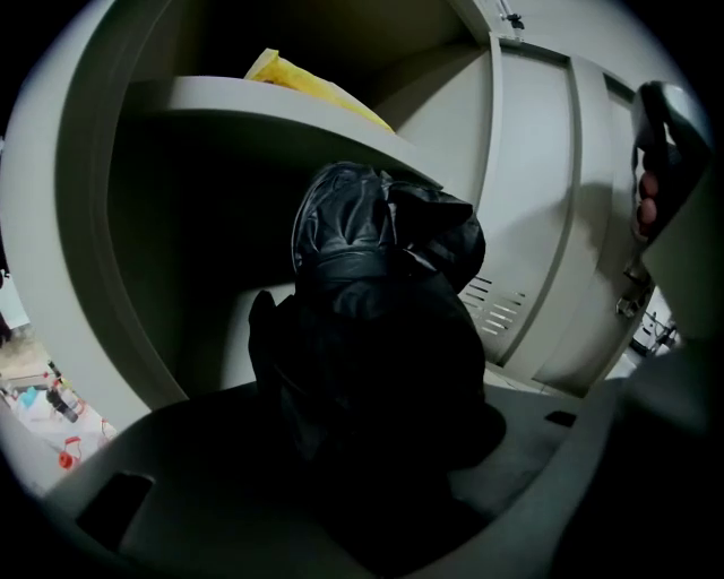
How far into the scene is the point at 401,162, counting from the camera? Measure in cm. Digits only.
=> 13.9
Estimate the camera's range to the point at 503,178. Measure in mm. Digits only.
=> 315
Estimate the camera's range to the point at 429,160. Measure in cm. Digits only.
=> 15.2
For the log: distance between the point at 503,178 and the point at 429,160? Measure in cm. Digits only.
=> 36.7
